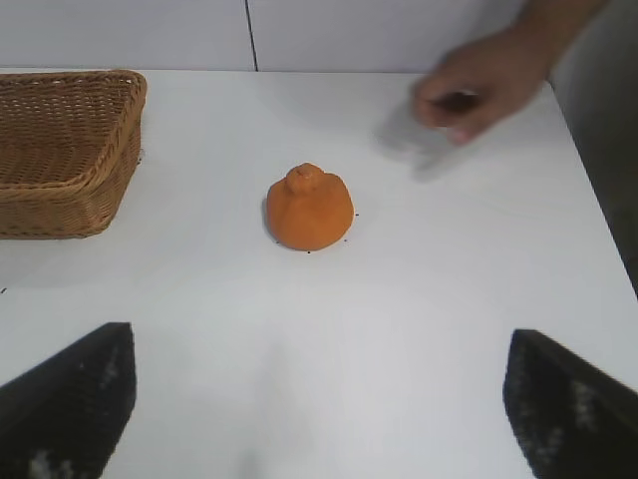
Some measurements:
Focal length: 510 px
(1) Please compute the straight-line distance between the basket at column 60, row 200 and pixel column 6, row 246. Use meters. Number only.
Solution: 0.087
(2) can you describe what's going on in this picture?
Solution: a rounded orange object with a small knob on top sits on a white table, with a brown woven basket off to the left. a blurry hand is over the table at the upper right, and two dark gripper fingers show at the bottom corners.
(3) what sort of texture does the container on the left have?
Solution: it has a woven, wicker-like texture.
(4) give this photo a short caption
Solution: orange object and basket on a white table
(5) From the camera, how far is the orange at column 310, row 209, in meters? Number only.
Solution: 0.446
(6) Which one is closer up, pixel column 240, row 252 or pixel column 223, row 337?
Solution: pixel column 223, row 337
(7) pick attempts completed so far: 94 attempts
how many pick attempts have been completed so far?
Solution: 94 attempts
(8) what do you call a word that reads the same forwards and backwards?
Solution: it's called a palindrome.
(9) Length of the straight line joining pixel column 352, row 427 and pixel column 99, row 214, in meters? Number only.
Solution: 0.294
